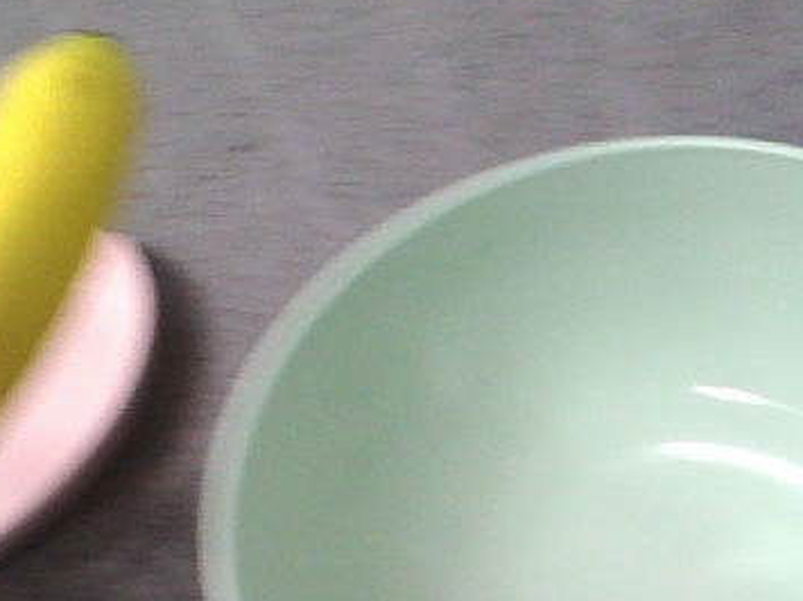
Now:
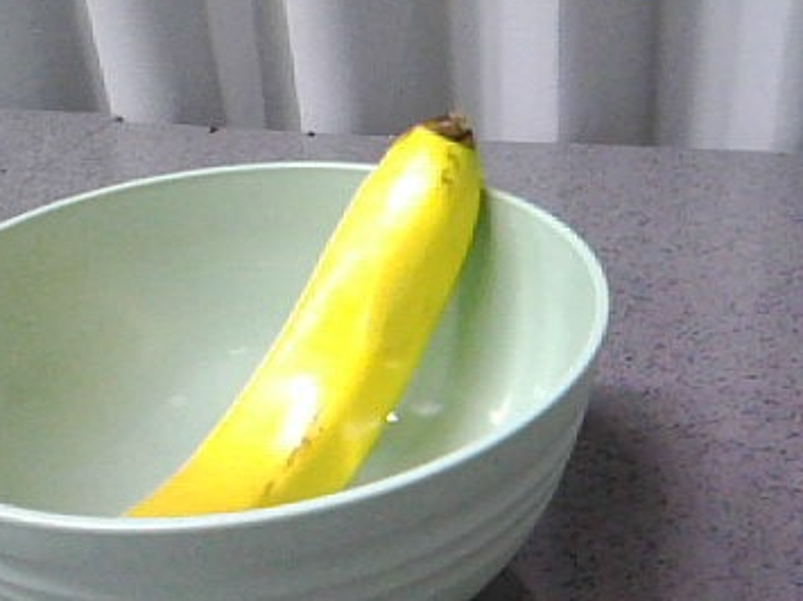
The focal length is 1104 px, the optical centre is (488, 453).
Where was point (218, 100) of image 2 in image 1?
out of view
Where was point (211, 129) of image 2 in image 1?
out of view
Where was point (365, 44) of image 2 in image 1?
out of view
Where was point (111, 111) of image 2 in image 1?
out of view
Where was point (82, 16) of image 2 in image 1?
out of view
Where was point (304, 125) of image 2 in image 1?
out of view
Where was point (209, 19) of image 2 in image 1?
out of view
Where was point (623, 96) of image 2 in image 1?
out of view
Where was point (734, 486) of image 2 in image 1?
out of view
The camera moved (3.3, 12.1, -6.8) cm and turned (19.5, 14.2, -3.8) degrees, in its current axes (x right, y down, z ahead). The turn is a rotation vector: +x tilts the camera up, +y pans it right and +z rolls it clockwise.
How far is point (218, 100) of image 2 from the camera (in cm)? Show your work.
In image 1: out of view, so can't triangulate
Estimated depth ≈ 72.3 cm
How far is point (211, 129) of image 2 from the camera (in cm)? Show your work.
In image 1: out of view, so can't triangulate
Estimated depth ≈ 70.0 cm
